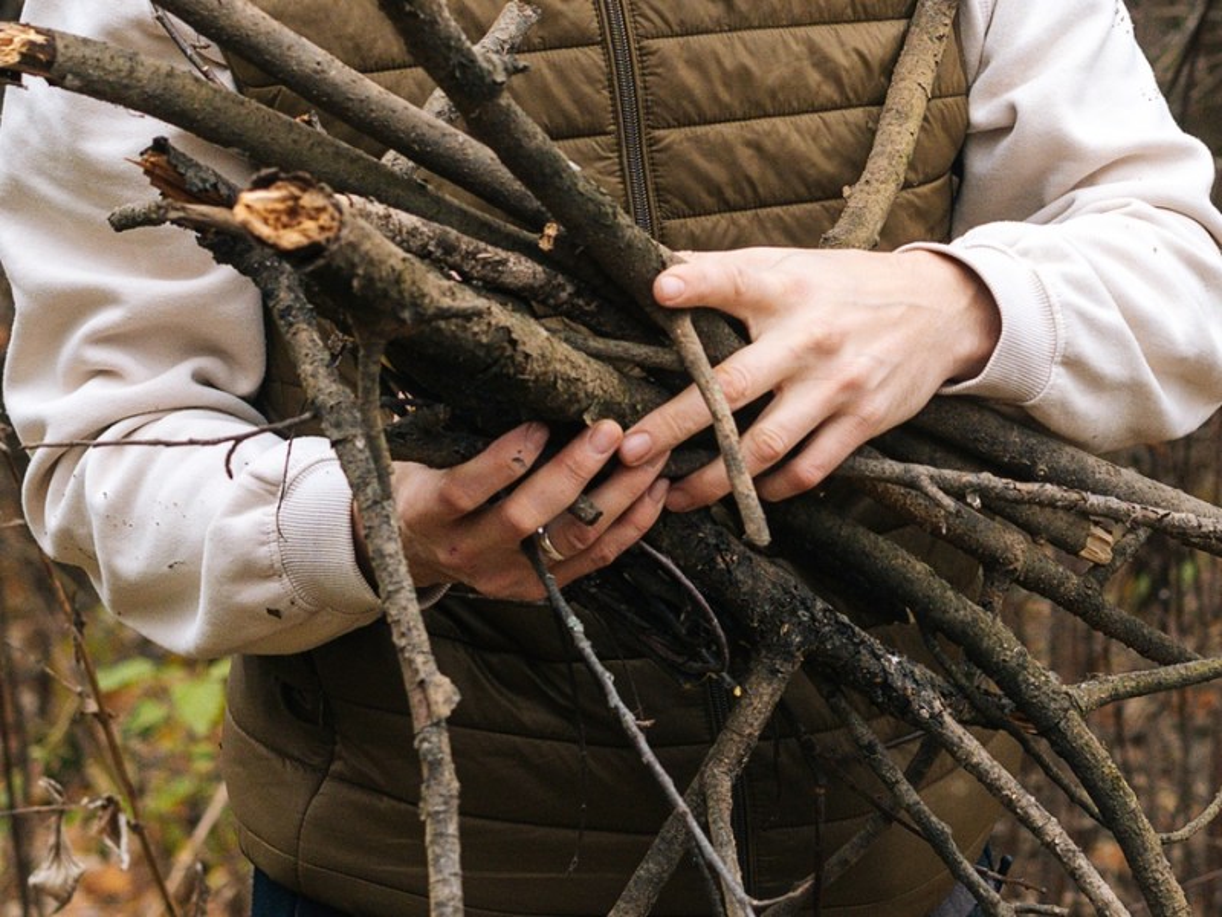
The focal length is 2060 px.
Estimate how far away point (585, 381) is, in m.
0.910
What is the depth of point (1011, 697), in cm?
103.5
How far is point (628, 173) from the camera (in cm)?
108.5
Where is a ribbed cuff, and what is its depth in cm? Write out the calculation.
Location: (1018, 324)
Endpoints: (989, 245), (1028, 402)
Size in pixels = sqrt((1028 - 989)**2 + (402 - 245)**2) = 162 px
Physical size ~ 8.0 cm
Depth = focal length * physical size / size in pixels = 2060 * 8.0 / 162 = 101.7 cm
